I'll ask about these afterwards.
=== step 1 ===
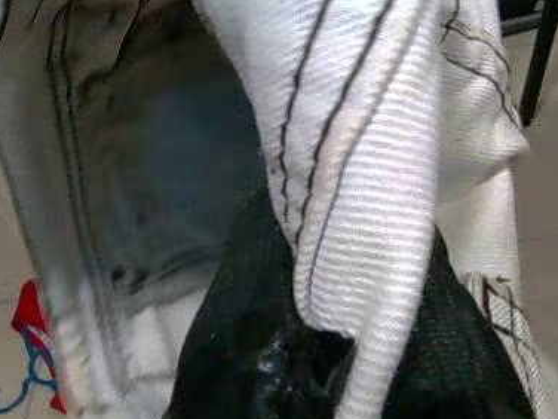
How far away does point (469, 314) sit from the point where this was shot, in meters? 0.061
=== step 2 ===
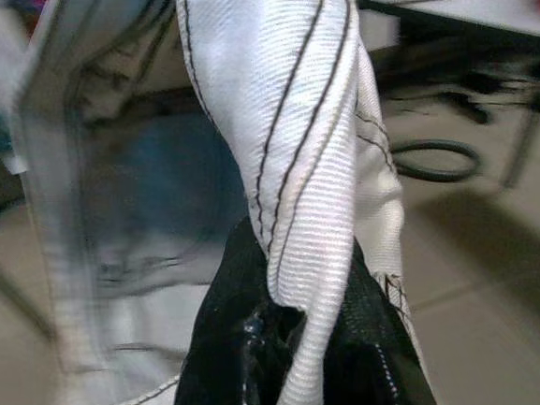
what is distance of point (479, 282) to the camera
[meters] 0.898
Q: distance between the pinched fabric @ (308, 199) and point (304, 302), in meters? 0.016
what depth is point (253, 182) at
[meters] 0.062
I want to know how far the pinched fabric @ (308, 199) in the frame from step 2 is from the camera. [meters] 0.056
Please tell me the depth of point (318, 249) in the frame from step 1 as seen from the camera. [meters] 0.059
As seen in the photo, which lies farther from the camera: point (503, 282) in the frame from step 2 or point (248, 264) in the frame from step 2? point (503, 282) in the frame from step 2
